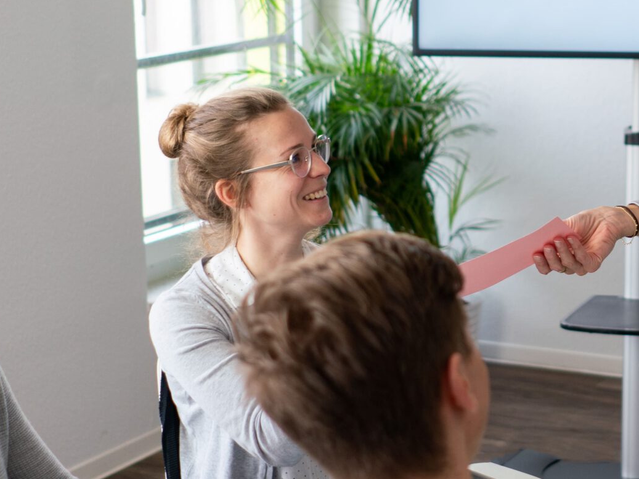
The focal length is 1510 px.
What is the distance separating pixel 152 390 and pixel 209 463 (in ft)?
8.01

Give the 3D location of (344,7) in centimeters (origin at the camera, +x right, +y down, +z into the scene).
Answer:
(9, -84, 558)

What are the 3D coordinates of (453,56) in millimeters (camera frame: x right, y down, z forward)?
(393, -535, 4462)

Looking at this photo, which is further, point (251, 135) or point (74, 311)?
point (74, 311)

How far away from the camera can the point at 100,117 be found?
4.39m

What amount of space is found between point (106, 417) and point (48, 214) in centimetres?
66

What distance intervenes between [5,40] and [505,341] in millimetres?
2322

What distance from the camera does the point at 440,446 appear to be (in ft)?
3.76

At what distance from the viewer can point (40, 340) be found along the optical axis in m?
4.21

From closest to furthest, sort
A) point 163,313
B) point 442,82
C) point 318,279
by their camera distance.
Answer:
point 318,279, point 163,313, point 442,82

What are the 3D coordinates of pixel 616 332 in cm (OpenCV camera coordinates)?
(75, 23, 379)

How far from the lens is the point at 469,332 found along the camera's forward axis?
1.25 metres

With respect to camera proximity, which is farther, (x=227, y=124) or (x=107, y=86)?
(x=107, y=86)

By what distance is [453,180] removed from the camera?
5.45m

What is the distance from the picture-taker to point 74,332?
14.3 feet

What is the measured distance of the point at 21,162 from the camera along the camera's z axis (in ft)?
13.5

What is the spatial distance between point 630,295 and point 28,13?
5.75ft

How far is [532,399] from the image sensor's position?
16.8 ft

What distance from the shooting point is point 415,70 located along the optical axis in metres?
5.11

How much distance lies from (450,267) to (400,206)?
379 centimetres

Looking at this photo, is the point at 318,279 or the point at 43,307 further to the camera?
the point at 43,307

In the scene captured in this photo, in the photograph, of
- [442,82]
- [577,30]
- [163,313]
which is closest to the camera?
[163,313]

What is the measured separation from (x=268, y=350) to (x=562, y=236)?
1.40 meters
